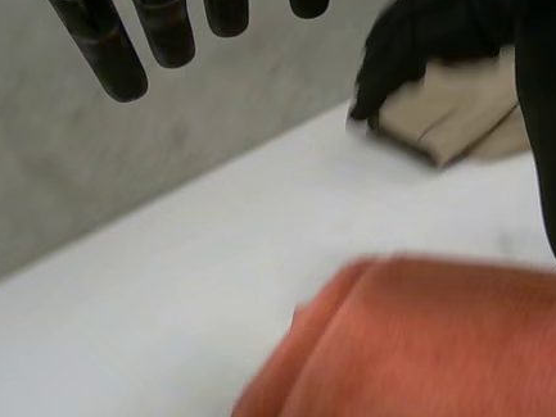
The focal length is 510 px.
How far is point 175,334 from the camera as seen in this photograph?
42.4 centimetres

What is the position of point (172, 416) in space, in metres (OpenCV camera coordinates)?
(-0.070, 0.140, 0.343)

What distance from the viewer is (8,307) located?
572 mm

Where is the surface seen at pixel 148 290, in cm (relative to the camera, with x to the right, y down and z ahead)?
(-12.5, 8.0, 50.4)

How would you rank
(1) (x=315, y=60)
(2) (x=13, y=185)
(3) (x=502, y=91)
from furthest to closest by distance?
(1) (x=315, y=60), (2) (x=13, y=185), (3) (x=502, y=91)

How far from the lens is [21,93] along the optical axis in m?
0.626

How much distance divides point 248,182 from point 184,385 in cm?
35.8

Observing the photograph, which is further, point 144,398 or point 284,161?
point 284,161

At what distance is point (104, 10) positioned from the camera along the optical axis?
0.420 feet

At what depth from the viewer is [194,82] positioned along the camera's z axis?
0.737 metres

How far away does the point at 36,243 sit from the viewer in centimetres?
66.8

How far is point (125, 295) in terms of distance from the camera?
0.508 m

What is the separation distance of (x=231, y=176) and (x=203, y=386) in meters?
0.408

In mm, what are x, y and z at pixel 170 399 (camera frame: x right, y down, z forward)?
(-75, 134, 358)

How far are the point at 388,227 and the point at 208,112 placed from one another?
395 millimetres

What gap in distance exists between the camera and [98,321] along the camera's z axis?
48.3 centimetres

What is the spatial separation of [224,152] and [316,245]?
358 mm

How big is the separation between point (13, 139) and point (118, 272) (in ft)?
0.725

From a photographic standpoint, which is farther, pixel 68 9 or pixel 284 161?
pixel 284 161

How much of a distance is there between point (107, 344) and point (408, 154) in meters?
0.378

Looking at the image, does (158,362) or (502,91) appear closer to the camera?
(158,362)

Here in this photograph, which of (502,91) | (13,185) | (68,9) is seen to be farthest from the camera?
(13,185)

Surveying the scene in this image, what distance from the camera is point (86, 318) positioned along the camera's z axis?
0.495 metres
